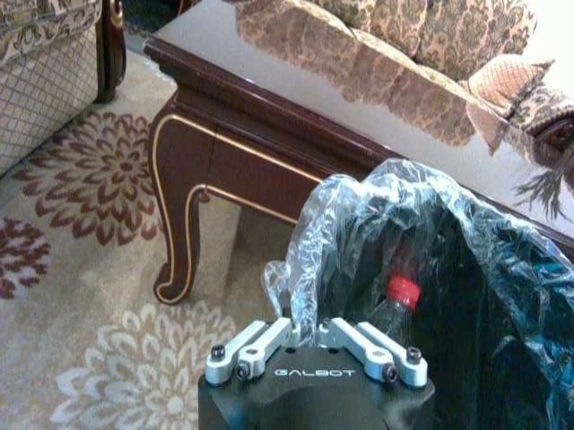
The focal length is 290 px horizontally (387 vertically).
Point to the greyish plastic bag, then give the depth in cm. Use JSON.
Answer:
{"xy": [359, 225], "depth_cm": 21.9}

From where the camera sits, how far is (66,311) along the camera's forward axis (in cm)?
65.9

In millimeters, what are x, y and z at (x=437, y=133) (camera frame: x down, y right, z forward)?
(-154, 364, 724)

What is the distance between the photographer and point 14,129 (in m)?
0.749

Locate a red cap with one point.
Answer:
[404,290]

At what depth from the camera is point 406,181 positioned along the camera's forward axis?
24.1 cm

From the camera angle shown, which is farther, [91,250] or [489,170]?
[91,250]

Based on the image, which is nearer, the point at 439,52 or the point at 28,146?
the point at 28,146

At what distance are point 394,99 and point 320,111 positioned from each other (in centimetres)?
35.8

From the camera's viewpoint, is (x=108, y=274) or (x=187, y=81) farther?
(x=108, y=274)

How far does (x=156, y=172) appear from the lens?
581mm

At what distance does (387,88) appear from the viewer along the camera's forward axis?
0.840 meters

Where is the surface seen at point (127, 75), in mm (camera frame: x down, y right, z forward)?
(-498, -776, 1364)

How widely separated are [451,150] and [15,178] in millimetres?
1170

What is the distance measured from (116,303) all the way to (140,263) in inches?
4.33

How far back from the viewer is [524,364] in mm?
225

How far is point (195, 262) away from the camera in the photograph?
705 millimetres

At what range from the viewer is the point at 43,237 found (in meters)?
0.743

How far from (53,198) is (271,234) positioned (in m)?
0.663
